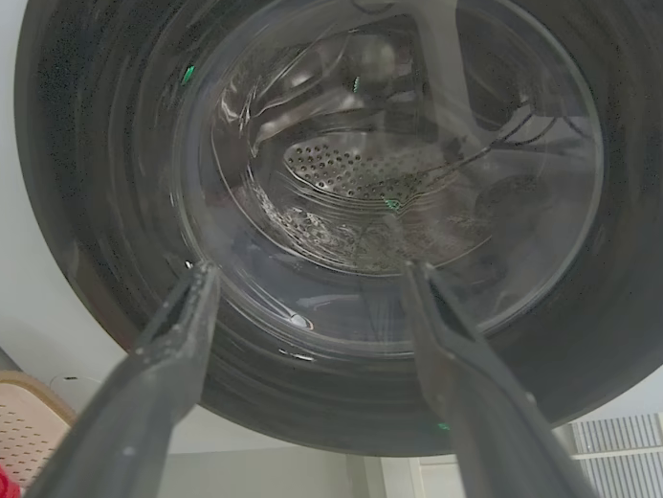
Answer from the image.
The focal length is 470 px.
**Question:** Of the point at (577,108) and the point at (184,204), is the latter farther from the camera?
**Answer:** yes

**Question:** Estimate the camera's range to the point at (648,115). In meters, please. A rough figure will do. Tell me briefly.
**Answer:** The depth is 0.28 metres.

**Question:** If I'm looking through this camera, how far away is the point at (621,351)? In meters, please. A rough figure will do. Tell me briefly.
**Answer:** Roughly 0.36 metres from the viewpoint.

